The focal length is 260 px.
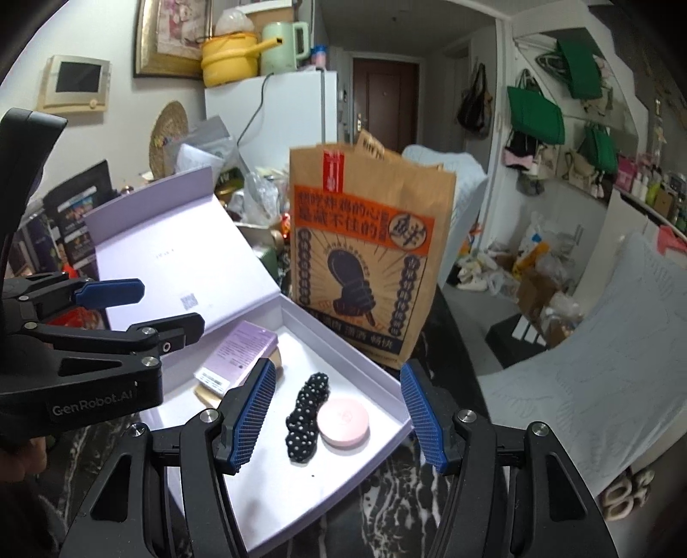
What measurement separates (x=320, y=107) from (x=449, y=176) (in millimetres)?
846

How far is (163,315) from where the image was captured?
0.266m

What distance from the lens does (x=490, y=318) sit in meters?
1.430

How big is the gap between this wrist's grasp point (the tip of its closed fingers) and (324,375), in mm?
158

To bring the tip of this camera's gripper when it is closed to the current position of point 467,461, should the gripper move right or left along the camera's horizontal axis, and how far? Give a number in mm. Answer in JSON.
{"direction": "right", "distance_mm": 34}

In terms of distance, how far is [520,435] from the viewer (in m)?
0.064

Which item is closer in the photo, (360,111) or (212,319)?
(212,319)

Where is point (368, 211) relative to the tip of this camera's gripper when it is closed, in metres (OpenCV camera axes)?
(0.025, -0.108, 0.094)

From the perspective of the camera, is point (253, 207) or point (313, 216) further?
point (253, 207)

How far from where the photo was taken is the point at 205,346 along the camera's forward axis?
0.928ft

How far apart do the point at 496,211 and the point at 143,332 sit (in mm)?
2057

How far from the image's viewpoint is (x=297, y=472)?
20.6cm

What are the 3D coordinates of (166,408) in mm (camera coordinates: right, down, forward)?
(-206, 138, 246)

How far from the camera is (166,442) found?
0.062 meters

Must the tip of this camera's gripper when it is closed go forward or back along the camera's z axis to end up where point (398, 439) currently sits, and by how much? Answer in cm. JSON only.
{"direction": "forward", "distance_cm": 8.4}

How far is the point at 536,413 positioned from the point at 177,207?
34.41 inches

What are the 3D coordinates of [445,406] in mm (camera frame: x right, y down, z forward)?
(38, 40, 83)

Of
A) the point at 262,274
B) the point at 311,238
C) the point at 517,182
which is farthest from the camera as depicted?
the point at 517,182

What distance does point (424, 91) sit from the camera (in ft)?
8.679

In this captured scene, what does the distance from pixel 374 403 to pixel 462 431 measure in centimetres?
21.3

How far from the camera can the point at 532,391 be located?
20.31 inches

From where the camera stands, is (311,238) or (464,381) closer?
(311,238)

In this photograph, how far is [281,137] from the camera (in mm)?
837

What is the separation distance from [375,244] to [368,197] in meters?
0.044

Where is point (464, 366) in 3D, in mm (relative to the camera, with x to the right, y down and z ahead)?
(166, 97, 310)

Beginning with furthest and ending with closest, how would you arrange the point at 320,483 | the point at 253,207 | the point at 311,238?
the point at 253,207 > the point at 311,238 > the point at 320,483

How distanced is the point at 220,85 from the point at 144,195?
756mm
